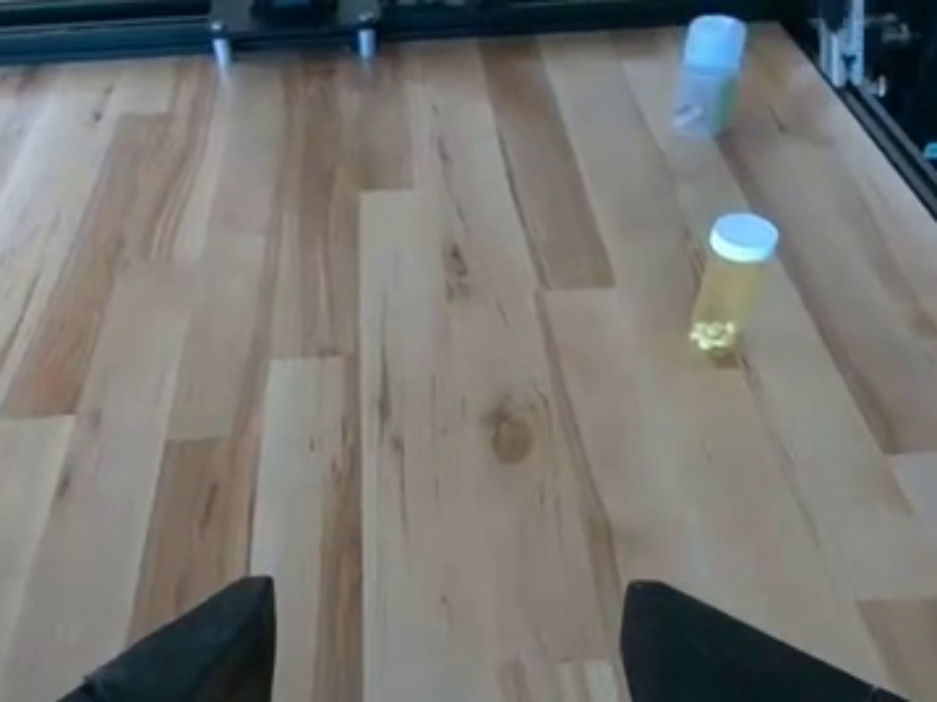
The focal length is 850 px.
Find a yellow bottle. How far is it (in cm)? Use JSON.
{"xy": [745, 236], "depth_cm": 35.8}
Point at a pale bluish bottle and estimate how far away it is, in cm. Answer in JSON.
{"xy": [711, 50], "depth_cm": 48.8}
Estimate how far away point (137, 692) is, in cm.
7.2
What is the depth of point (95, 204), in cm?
50.9
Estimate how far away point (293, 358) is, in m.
0.411
